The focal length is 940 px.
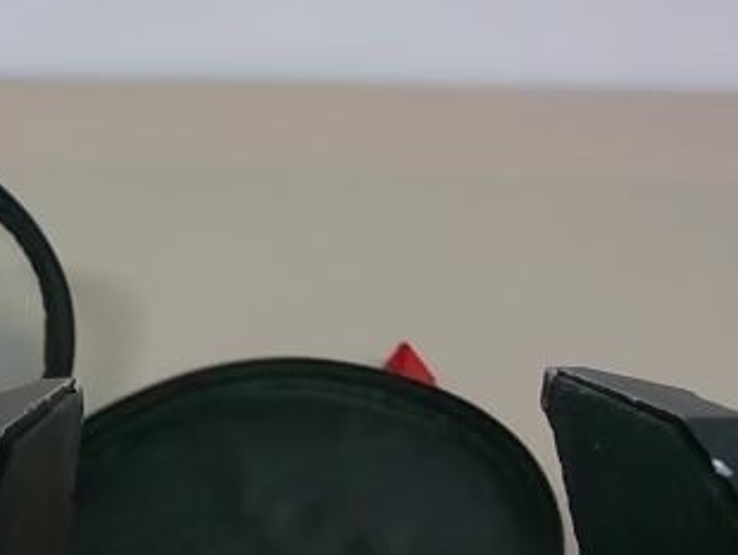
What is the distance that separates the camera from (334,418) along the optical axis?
0.32m

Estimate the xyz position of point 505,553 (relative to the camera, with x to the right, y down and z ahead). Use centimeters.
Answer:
(3.8, 7.8, 27.5)

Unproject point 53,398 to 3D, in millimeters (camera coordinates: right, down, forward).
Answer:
(-30, 12, 87)

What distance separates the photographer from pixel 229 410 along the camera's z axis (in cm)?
32.4

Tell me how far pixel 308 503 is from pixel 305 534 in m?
0.01

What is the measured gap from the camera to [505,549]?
27.7cm

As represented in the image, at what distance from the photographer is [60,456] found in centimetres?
8.5

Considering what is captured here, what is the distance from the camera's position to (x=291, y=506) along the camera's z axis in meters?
0.29

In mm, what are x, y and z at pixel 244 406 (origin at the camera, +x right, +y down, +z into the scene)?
(-44, 45, 326)

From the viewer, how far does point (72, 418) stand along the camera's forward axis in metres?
0.09

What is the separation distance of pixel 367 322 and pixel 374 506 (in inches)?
4.35

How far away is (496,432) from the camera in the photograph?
31.6cm

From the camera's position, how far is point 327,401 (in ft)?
1.09

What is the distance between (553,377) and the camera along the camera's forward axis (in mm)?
107
